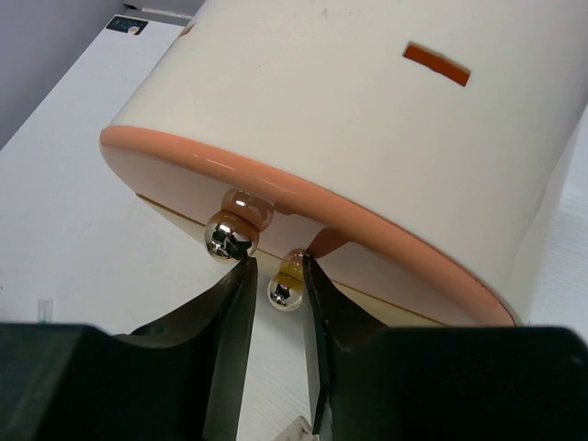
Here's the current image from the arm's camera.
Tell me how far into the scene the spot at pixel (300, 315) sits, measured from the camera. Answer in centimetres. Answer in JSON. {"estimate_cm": 34.1}
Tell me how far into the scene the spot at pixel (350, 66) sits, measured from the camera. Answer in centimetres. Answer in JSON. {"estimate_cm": 11.3}
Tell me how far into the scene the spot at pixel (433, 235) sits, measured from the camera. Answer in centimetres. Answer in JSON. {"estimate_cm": 10.1}
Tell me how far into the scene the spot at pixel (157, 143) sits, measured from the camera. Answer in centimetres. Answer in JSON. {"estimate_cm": 11.7}
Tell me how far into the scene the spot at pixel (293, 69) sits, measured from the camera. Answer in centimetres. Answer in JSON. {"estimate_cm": 11.6}
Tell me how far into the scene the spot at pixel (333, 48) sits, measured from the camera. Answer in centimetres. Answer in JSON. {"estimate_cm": 11.7}
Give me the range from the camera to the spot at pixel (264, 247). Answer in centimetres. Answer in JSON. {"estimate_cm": 17.5}
